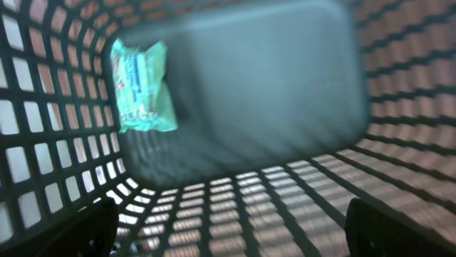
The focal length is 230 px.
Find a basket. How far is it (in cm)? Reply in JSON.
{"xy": [236, 185], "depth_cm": 28.8}
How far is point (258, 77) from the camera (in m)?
0.335
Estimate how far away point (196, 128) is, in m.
0.334
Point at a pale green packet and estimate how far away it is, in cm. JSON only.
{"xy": [144, 103], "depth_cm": 29.1}
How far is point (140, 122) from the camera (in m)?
0.298
